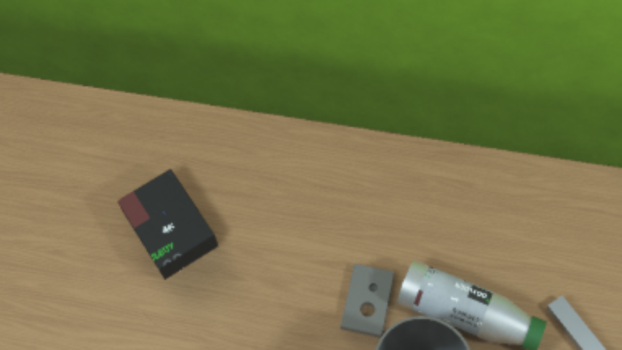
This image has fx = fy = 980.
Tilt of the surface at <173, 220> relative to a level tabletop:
0°
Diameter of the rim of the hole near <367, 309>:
0.5in
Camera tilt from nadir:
25°
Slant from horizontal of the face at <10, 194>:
0°
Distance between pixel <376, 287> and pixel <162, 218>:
8.4in
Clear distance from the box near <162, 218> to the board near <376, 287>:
5.2in
